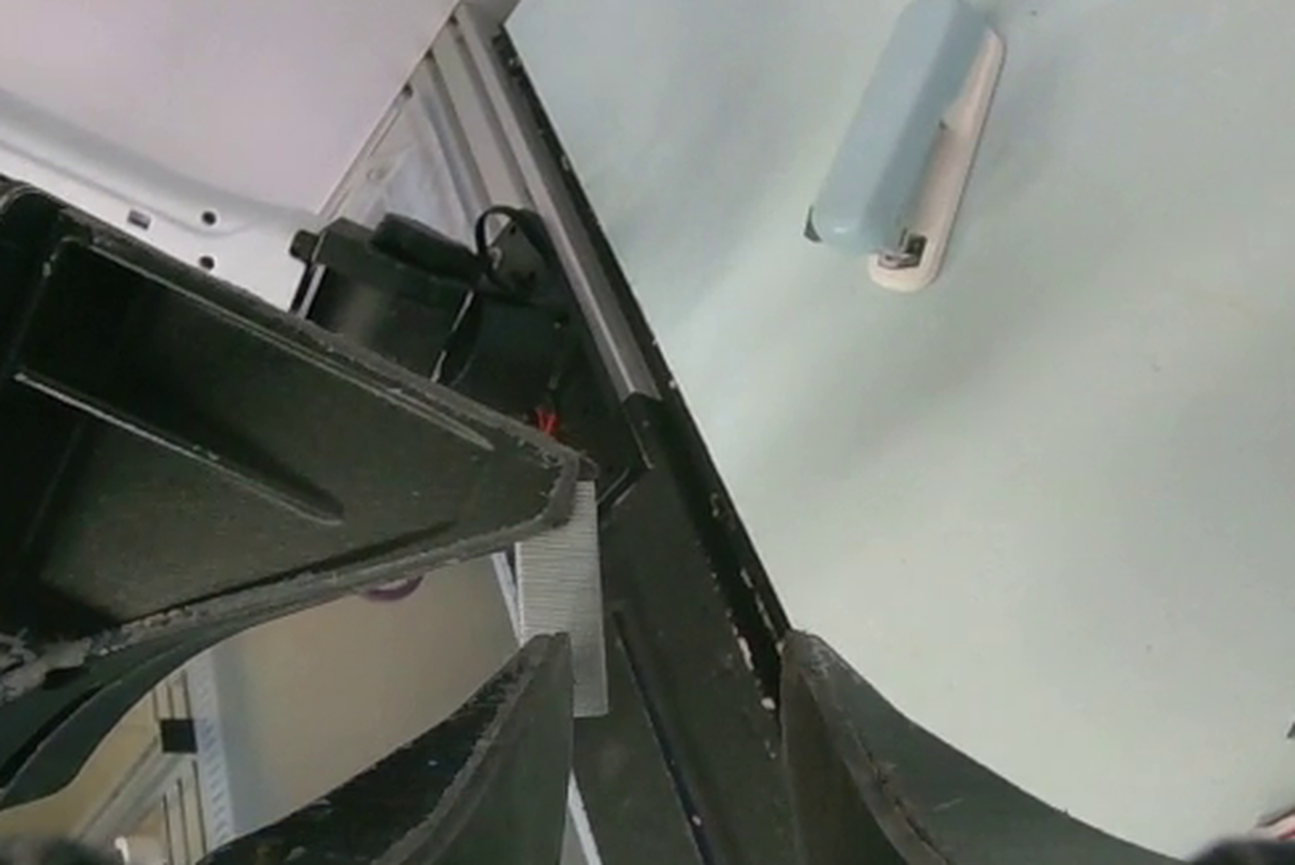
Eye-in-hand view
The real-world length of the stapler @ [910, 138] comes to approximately 106 millimeters.
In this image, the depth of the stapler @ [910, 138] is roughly 380 millimeters.
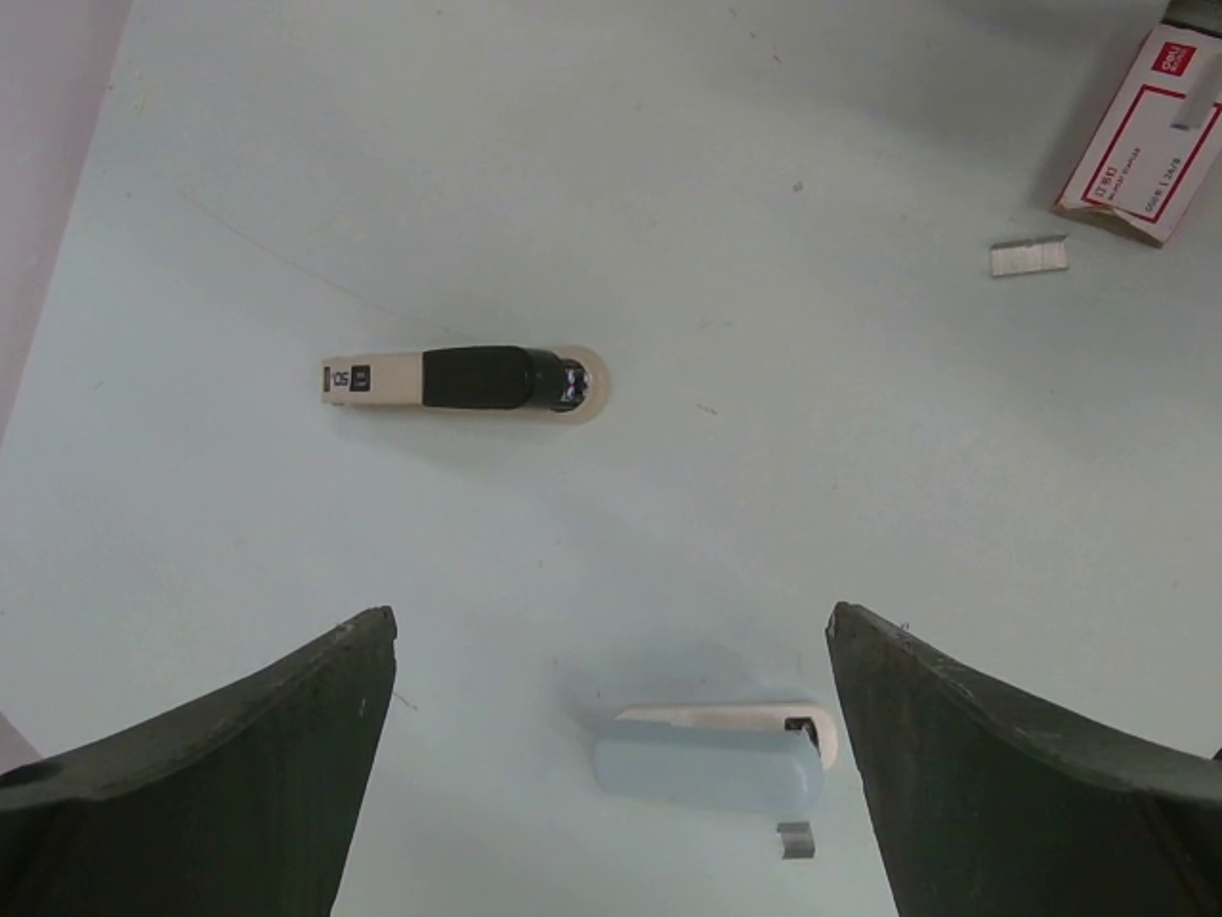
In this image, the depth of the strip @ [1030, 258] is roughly 288 millimeters.
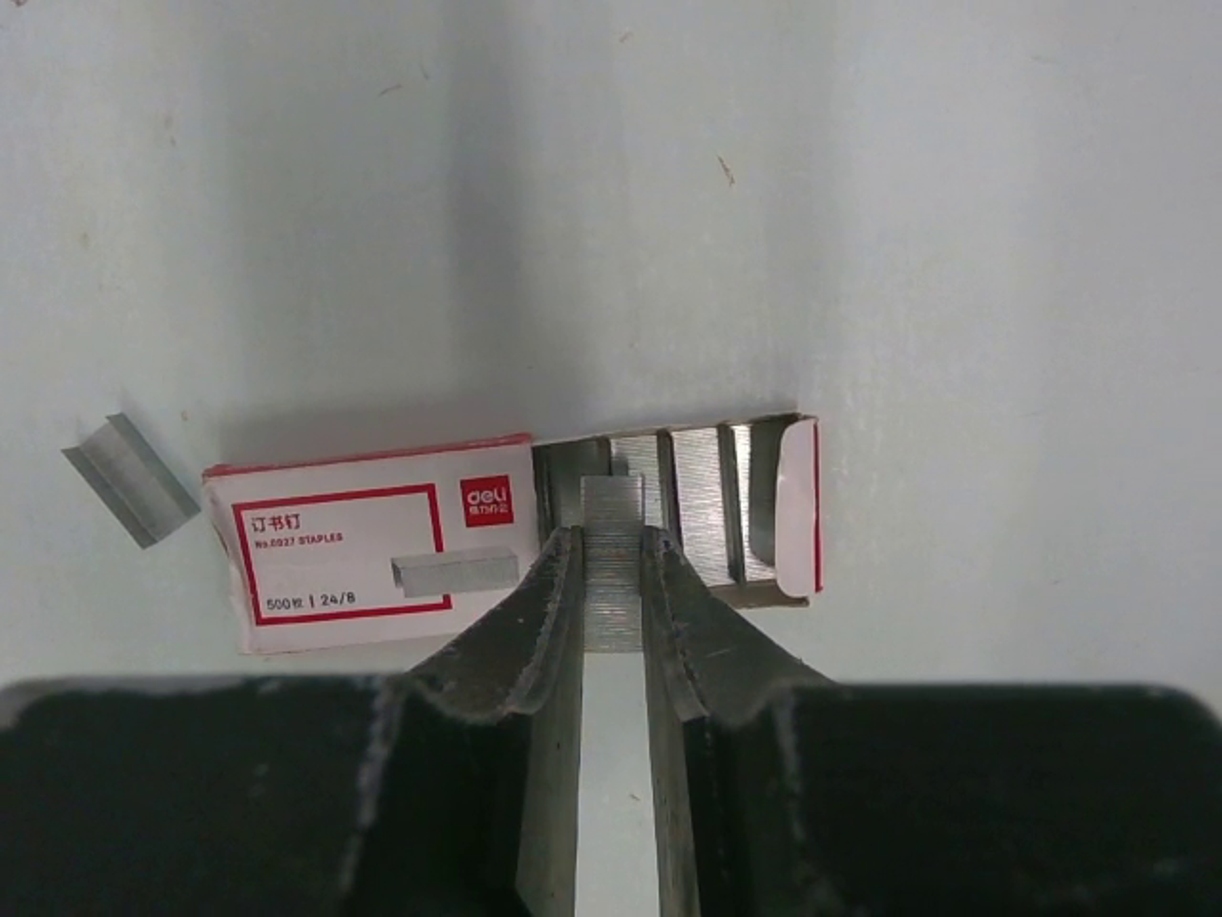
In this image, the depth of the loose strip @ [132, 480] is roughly 164 millimeters.
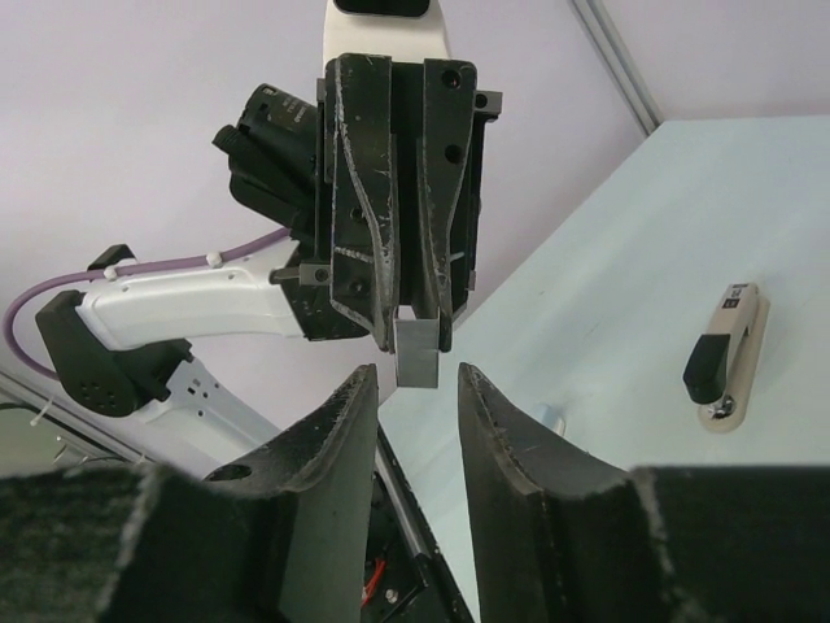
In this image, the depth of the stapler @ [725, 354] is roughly 441 millimeters.
